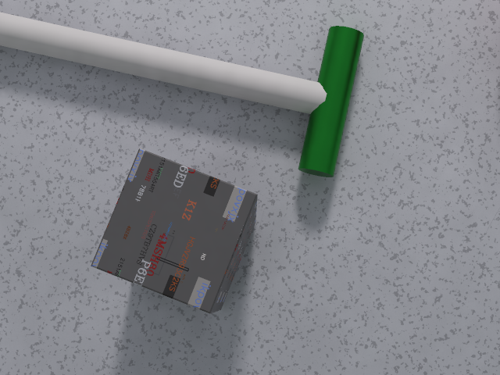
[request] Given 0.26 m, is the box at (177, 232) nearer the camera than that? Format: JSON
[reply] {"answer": false}
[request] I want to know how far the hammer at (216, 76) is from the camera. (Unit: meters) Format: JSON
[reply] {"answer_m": 0.725}
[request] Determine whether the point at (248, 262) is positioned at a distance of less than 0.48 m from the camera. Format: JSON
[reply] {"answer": false}
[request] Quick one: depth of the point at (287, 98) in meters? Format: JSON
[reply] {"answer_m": 0.725}
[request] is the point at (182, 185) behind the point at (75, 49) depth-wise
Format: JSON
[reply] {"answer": false}
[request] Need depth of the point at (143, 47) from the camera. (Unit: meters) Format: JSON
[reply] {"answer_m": 0.729}
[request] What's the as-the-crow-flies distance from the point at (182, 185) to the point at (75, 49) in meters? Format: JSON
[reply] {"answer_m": 0.232}
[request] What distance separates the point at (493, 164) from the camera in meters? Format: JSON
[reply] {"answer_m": 0.743}
